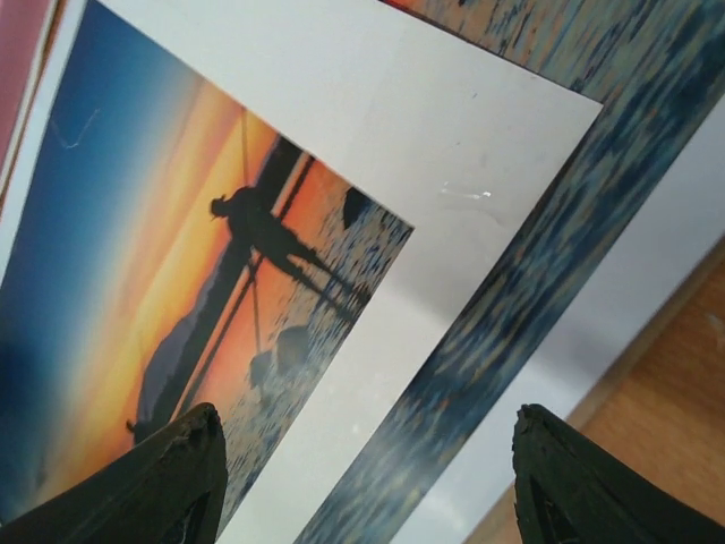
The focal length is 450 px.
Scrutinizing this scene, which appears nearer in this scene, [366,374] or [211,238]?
[366,374]

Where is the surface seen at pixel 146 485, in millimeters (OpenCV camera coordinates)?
(-31, 31, 64)

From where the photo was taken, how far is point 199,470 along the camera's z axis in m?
0.083

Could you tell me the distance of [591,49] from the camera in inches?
4.52

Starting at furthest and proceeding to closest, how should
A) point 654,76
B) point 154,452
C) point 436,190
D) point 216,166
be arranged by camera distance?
point 216,166
point 436,190
point 654,76
point 154,452

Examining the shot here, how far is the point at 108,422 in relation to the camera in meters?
0.220

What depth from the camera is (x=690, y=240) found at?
0.106 m

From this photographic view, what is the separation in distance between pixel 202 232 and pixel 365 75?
0.302 ft

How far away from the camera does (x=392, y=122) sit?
14.2cm

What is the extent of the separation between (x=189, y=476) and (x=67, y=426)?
0.212 m

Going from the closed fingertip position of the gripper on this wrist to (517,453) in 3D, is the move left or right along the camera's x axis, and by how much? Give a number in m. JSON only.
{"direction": "right", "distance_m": 0.031}

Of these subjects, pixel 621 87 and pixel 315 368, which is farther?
pixel 315 368

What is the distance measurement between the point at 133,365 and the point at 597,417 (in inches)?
7.69

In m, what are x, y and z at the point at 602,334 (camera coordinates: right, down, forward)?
(0.063, 0.017, 0.115)

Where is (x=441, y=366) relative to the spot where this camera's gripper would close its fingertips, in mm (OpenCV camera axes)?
(23, -3, 40)

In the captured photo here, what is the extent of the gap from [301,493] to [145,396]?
0.093 metres

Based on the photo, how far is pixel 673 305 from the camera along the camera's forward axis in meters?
0.107

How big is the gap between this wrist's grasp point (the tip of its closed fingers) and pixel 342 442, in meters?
0.064

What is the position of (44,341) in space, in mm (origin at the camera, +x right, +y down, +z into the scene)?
(-181, 41, 250)

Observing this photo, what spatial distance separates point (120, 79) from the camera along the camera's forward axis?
0.212m

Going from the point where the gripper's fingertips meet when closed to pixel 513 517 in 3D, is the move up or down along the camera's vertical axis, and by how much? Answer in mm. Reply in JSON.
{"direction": "down", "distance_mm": 39}

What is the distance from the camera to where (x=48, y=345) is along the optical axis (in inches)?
9.76

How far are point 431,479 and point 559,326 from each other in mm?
62

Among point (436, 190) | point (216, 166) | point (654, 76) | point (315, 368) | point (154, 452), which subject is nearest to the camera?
point (154, 452)

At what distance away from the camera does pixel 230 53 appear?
17.6cm

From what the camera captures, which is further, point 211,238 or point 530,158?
point 211,238

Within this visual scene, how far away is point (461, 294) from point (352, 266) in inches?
1.52
